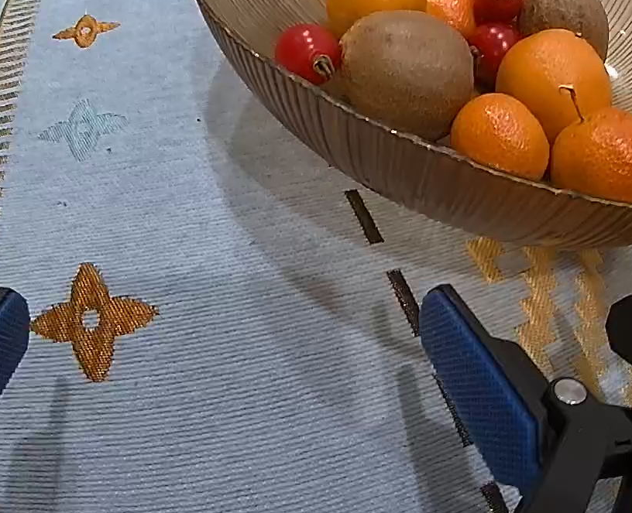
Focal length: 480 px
Along the camera's viewing axis, the patterned table runner at x=97, y=142 is 19.3 cm out.
The surface at x=558, y=296 sits 16.9 cm from the camera.
Of the surface at x=338, y=466 and the surface at x=487, y=29, nearest the camera position is the surface at x=338, y=466.
Measured from the camera, the closer of the surface at x=447, y=143 and the surface at x=460, y=208 is the surface at x=460, y=208.
Comparing the surface at x=73, y=39 with the surface at x=281, y=243, the object at greater depth is the surface at x=73, y=39.
As the crow flies, the surface at x=460, y=208 to the patterned table runner at x=97, y=142 is 15.9 cm.
